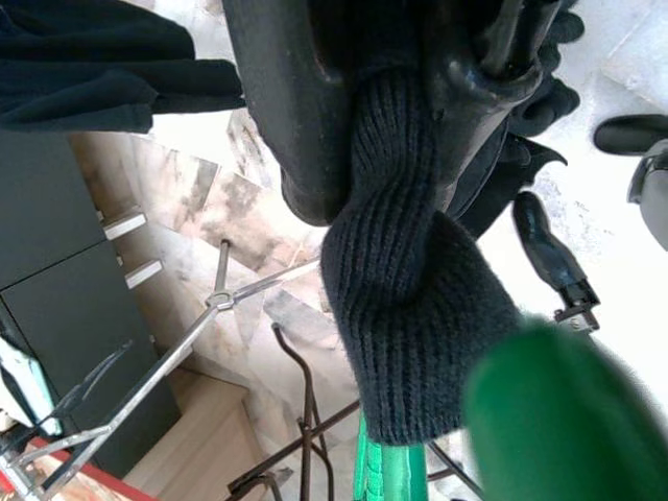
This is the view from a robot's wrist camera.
please estimate depth for point x=344, y=330
a: 10.5 centimeters
b: 6.1 centimeters
b
Compute the depth of point x=184, y=218 in camera coordinates.
a: 62.7 centimeters
b: 126.5 centimeters
b
Is point x=568, y=366 less than 10 centimeters out from the lens?
a: Yes
b: No
a
